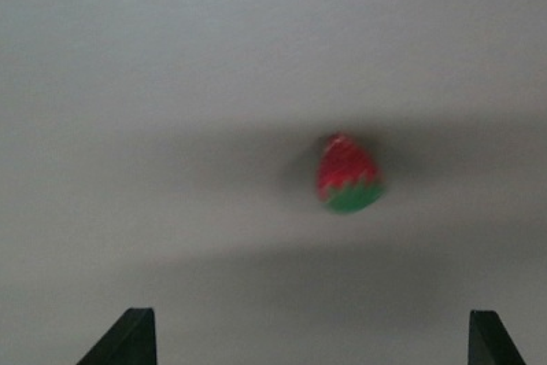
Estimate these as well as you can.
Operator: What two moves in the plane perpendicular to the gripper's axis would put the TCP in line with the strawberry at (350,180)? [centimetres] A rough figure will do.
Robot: Right by 1 cm / up by 3 cm
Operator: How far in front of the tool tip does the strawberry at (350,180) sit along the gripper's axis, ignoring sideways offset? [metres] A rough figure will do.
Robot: Approx. 0.07 m
